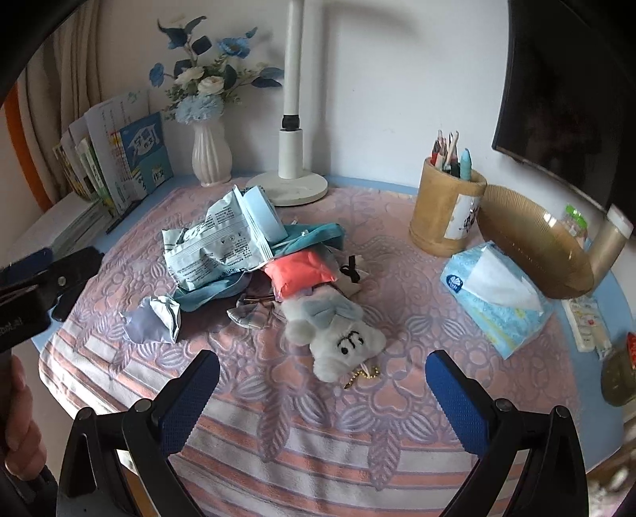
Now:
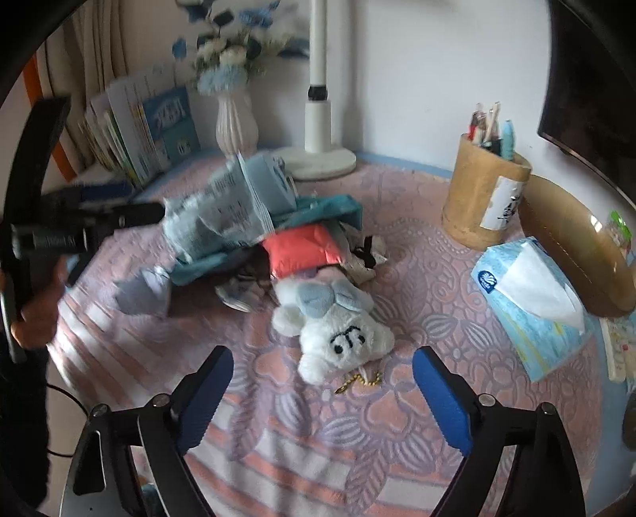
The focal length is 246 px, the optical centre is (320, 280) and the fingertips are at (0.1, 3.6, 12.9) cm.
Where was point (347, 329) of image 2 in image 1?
[349, 334]
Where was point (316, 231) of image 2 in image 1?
[309, 255]
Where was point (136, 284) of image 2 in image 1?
[143, 314]
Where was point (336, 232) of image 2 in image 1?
[326, 255]
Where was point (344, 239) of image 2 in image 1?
[334, 260]
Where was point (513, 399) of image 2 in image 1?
[490, 375]
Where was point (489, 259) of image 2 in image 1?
[454, 265]
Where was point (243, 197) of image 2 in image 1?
[241, 227]
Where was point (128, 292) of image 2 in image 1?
[136, 322]
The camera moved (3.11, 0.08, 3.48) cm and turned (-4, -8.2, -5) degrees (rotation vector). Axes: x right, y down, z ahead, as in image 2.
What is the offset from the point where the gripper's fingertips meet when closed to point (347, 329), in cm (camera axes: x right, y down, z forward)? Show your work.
Match in image 1: (349, 334)
Lens distortion: small
Without the rotation = (349, 334) rotated by (4, 8.2, 5) degrees = (381, 321)
Disparity in x = 381 - 347 = 34 px
Pixels from centre = 381 - 320 = 61 px
Depth = (focal length * move right - pixels from centre * move ahead) / disparity = (246 * 3.11 - 61 * 3.48) / 34 = (765.06 - 212.28) / 34 = 552.78 / 34 = 16.3 cm
Right of the camera = (x - centre x) * depth / focal length = (347 - 320) * 16.3 / 246 = 1.8 cm
Down from the camera = (y - centre y) * depth / focal length = (329 - 280) * 16.3 / 246 = 3.2 cm
From the fingertips = (right, down, depth) - fingertips = (1.8, 3.2, 16.3) - (0.1, 3.6, 12.9) = (1.7, -0.4, 3.4) cm
Between the fingers? no
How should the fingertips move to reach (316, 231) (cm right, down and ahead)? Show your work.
Match in image 1: (309, 255)
Lens distortion: small
Without the rotation = (309, 255) rotated by (4, 8.2, 5) degrees = (347, 238)
Disparity in x = 347 - 316 = 31 px
Pixels from centre = 347 - 320 = 27 px
Depth = (focal length * move right - pixels from centre * move ahead) / disparity = (246 * 3.11 - 27 * 3.48) / 31 = (765.06 - 93.96) / 31 = 671.1 / 31 = 21.6 cm
Right of the camera = (x - centre x) * depth / focal length = (316 - 320) * 21.6 / 246 = -0.4 cm
Down from the camera = (y - centre y) * depth / focal length = (231 - 280) * 21.6 / 246 = -4.3 cm
From the fingertips = (right, down, depth) - fingertips = (-0.4, -4.3, 21.6) - (0.1, 3.6, 12.9) = (-0.5, -7.9, 8.7) cm
Between the fingers? no
